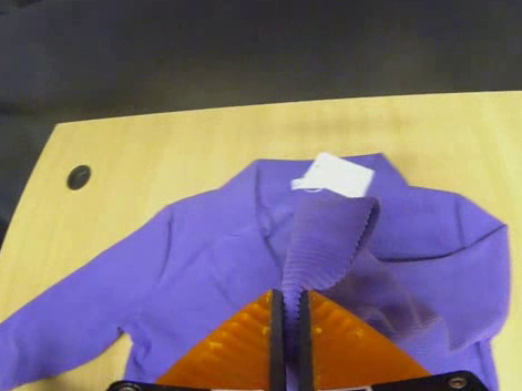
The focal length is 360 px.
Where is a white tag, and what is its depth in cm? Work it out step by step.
Location: (334, 175)
Endpoints: (306, 170), (372, 180)
Span in the image = sqrt((372 - 306)**2 + (180 - 170)**2) = 67 px
Real span ~ 8.7 cm
Distance = focal length * real span / span in the image = 360 * 8.7 / 67 = 46.7 cm
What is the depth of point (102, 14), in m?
0.350
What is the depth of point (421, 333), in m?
0.281
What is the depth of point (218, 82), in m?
0.502
